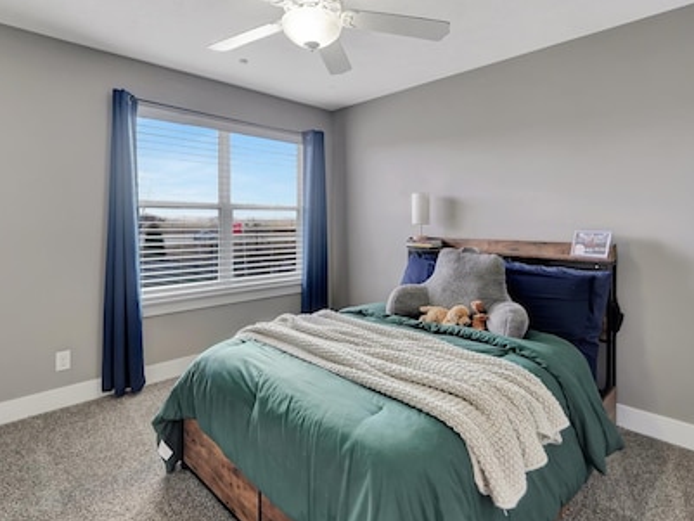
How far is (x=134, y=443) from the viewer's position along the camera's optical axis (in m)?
2.52

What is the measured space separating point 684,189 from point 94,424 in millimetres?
3853

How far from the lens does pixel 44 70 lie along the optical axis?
104 inches

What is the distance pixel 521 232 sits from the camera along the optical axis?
3258mm

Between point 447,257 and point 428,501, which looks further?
point 447,257

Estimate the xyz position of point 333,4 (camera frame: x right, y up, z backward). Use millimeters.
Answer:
(-63, 1105, -1754)

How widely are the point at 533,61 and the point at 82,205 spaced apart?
340 centimetres

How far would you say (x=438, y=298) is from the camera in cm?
288

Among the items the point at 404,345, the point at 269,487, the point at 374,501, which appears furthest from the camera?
the point at 404,345

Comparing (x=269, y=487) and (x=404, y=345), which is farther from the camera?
(x=404, y=345)

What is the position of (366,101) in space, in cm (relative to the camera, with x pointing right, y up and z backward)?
(18, 164, -426)

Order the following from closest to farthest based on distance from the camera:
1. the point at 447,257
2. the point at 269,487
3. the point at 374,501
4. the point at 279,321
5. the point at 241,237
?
the point at 374,501, the point at 269,487, the point at 279,321, the point at 447,257, the point at 241,237

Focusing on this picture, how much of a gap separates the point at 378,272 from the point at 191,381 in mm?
2468

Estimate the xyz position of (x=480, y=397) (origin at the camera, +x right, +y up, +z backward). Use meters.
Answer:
(0.47, -0.48, -1.59)

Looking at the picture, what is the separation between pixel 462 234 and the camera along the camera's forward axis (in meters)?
3.60

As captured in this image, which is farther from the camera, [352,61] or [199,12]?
[352,61]

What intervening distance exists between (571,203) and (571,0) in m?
1.27

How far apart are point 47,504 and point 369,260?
3091mm

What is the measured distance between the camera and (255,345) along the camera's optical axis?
2219 mm

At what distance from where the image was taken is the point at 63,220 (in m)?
2.83

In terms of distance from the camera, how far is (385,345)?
2.15m

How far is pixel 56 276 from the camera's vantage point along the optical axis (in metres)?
2.83

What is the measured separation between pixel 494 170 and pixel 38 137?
3.27m
